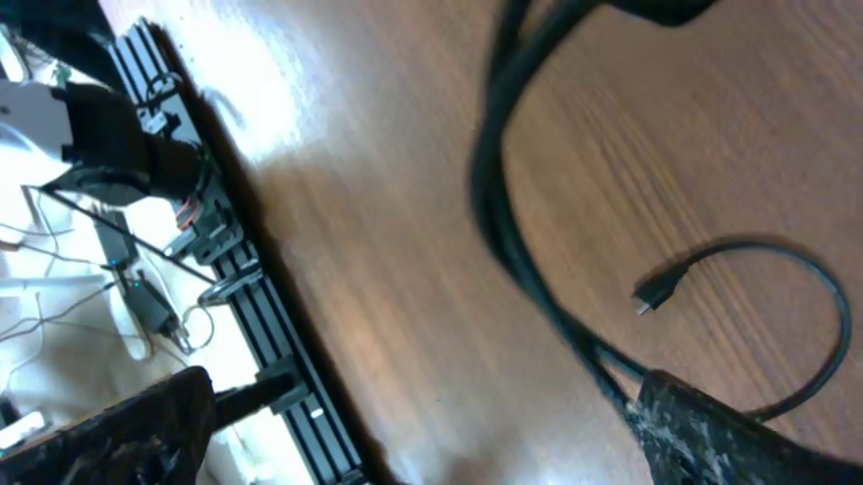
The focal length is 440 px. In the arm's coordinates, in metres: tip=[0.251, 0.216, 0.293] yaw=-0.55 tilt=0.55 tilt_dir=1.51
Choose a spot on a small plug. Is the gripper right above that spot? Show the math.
Small plug: pixel (654, 290)
Where the gripper would land: (525, 296)
Error right in the image ≈ 0.104 m
Error up in the image ≈ 0.009 m
Image right, in the arm's axes = (cos(yaw), sin(yaw)) = (cos(-0.55), sin(-0.55)) = (0.853, -0.523)
Image up, in the arm's axes = (-sin(yaw), cos(yaw)) = (0.523, 0.853)
Move = error right × image right + error up × image up = 0.104 × (0.853, -0.523) + 0.009 × (0.523, 0.853) = (0.093, -0.047) m
Goal = tip + move = (0.251, 0.216) + (0.093, -0.047) = (0.344, 0.169) m
Length of the move = √(0.093² + (-0.047)²) = 0.104 m
Lined up (within 0.02 m)? 0.104 ≥ 0.02, so no
